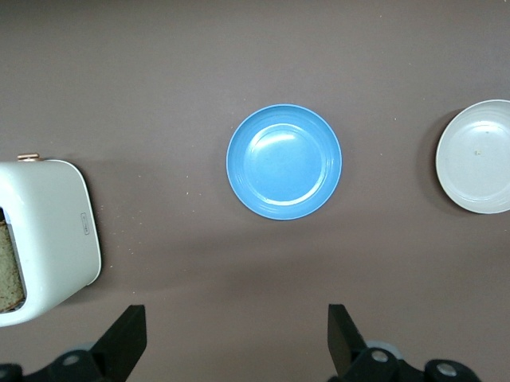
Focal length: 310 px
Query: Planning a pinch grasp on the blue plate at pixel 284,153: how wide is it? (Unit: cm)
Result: around 19.8 centimetres
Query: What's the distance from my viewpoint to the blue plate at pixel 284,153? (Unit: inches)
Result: around 21.4 inches
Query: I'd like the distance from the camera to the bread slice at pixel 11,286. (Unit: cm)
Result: around 40.1 centimetres
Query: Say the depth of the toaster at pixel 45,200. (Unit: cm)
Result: around 43.2 centimetres
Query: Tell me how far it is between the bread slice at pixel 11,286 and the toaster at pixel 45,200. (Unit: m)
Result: around 0.118 metres
